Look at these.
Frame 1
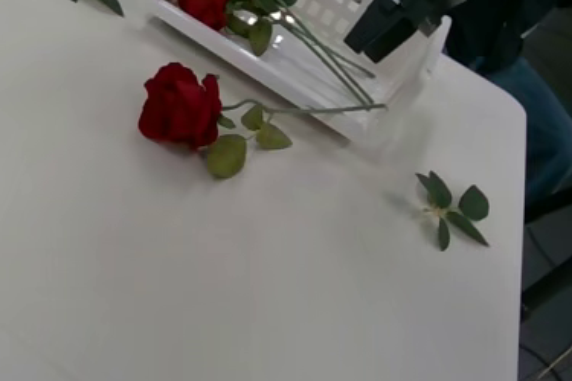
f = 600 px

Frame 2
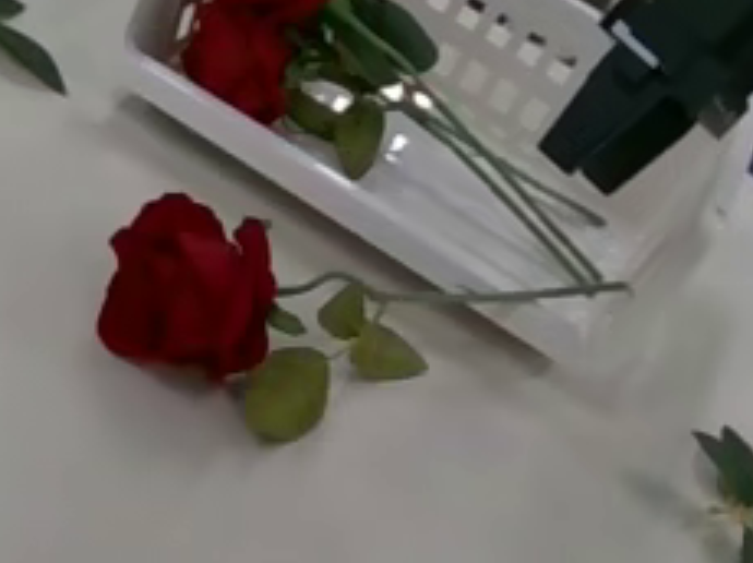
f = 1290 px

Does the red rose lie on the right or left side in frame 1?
Left
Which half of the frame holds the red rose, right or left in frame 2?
Left
